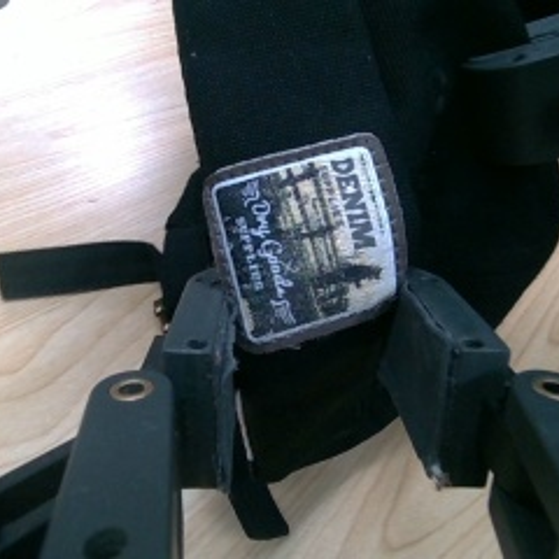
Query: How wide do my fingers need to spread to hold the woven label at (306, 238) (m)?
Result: That'd be about 0.029 m.
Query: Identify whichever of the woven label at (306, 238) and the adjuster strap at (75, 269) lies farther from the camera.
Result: I think the adjuster strap.
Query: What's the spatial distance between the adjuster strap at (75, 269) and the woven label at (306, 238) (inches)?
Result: Best guess: 5.4 in.
